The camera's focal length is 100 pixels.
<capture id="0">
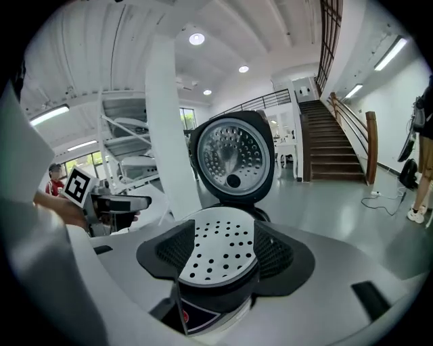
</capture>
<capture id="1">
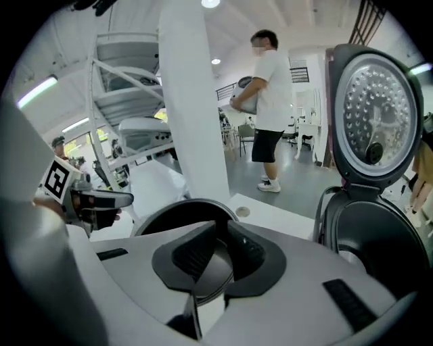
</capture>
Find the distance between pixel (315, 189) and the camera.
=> around 1.125 m
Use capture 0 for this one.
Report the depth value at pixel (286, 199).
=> around 1.454 m
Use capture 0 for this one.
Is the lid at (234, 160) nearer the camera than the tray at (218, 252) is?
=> nope
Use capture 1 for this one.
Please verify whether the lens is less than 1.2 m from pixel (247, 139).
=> nope
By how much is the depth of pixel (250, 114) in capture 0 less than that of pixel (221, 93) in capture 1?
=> 5.261 m
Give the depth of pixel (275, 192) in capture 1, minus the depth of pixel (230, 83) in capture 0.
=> -3.723 m
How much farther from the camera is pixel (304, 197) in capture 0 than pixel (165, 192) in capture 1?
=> 0.471 m
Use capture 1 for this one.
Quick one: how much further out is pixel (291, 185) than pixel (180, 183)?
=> around 0.356 m
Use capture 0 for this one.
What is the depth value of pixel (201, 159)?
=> around 0.342 m
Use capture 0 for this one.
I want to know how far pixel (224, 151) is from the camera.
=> around 0.289 m
